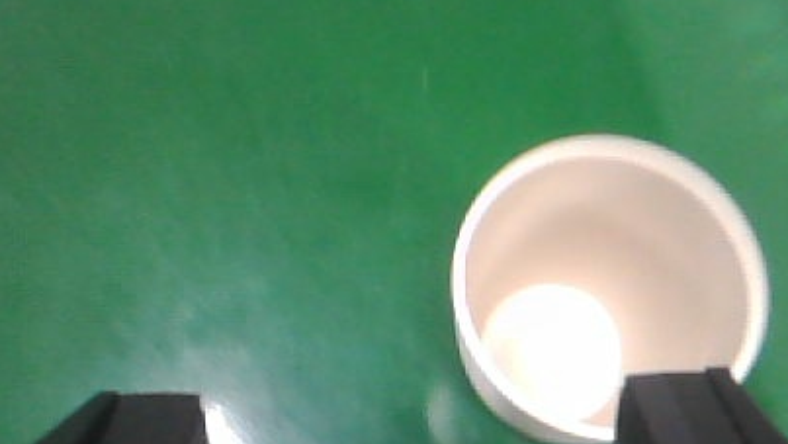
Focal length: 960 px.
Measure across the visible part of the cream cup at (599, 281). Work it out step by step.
Real span ~ 8.4 cm
Edges: (459, 352), (739, 212)
Apparent span = sqrt((739 - 459)**2 + (352 - 212)**2) = 313 px
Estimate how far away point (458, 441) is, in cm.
33.9
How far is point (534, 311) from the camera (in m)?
0.35
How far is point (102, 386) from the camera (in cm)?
34.4
